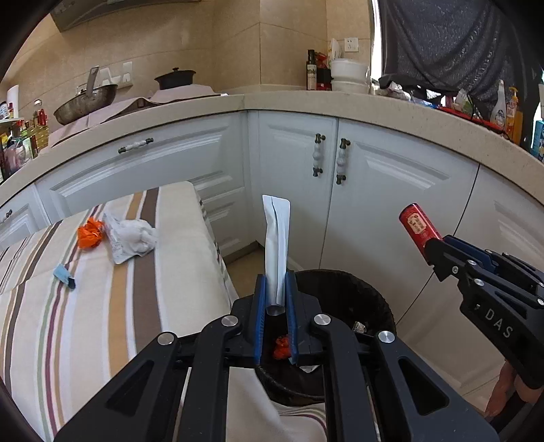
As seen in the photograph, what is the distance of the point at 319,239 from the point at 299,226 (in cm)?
9.5

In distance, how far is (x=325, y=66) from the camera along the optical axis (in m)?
0.729

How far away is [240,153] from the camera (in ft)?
2.505

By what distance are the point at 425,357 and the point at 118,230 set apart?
32.09 inches

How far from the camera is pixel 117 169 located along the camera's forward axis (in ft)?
1.607

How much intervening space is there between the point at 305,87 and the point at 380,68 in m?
0.420

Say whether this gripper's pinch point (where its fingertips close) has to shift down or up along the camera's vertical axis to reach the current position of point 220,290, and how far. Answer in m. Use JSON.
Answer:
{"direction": "down", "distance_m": 0.023}

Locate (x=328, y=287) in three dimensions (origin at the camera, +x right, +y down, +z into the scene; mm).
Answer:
(115, 127, 428)

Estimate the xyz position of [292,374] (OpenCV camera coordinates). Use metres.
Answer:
(0.034, 0.287, 0.337)

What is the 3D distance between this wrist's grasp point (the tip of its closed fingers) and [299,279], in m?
0.304

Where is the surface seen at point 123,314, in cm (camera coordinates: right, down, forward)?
(-14.4, 8.2, 14.8)

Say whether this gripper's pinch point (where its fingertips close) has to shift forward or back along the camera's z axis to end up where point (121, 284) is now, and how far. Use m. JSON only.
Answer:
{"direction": "forward", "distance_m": 0.047}

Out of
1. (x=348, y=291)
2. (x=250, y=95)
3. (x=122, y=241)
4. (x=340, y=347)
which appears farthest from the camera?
(x=250, y=95)

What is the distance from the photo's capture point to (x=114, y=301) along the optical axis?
15.8cm

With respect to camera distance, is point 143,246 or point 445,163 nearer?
point 143,246

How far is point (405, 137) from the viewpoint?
1.069 feet

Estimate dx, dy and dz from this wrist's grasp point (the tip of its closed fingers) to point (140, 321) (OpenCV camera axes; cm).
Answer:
(-12.1, 4.9, 1.5)

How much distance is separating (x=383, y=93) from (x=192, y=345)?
3.470 ft

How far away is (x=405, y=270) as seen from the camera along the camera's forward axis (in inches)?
17.41

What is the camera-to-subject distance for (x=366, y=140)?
404mm

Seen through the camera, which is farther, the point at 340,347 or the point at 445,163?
the point at 445,163

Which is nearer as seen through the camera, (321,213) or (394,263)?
(394,263)

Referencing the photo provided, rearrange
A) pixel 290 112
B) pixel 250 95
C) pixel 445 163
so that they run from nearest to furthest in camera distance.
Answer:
1. pixel 445 163
2. pixel 290 112
3. pixel 250 95

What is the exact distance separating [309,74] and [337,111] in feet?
1.714

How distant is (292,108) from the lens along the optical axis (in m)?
0.505

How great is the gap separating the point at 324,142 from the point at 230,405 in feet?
1.785

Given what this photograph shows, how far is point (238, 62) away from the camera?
758 millimetres
